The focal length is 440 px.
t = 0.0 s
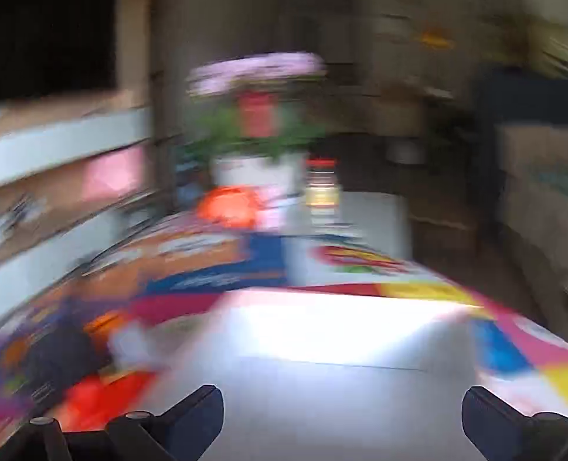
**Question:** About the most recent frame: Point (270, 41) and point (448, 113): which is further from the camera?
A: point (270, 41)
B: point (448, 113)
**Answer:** A

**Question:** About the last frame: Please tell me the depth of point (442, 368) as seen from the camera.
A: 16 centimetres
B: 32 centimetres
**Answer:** B

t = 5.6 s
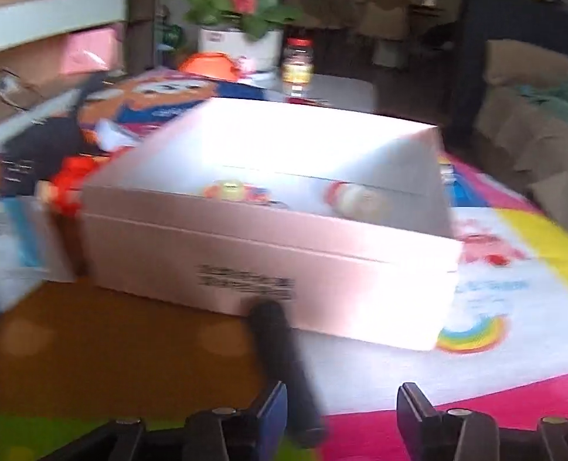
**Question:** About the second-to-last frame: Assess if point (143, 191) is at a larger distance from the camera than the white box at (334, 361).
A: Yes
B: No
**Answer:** A

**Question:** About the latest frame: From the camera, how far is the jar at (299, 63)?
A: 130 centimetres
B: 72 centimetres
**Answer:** A

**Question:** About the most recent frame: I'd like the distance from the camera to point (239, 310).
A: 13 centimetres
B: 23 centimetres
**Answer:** B

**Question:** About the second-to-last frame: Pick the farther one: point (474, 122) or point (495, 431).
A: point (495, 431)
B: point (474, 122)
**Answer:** B

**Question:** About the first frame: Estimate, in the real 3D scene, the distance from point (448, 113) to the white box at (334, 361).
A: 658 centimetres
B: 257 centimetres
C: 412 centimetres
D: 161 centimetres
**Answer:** C

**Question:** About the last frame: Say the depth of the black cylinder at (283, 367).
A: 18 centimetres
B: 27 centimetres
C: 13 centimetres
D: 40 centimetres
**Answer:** A

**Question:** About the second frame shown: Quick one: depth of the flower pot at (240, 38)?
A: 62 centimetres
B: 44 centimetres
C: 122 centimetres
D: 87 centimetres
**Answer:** C

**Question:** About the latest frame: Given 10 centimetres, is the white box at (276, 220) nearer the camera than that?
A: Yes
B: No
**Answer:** B

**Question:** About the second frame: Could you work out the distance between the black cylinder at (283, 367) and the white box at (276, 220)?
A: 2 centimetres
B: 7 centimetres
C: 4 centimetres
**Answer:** B

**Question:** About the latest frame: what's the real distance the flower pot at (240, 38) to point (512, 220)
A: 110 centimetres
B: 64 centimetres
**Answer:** A

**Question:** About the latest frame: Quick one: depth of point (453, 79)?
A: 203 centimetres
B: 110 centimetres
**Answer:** A

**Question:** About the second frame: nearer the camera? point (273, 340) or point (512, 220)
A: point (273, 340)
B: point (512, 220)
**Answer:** A

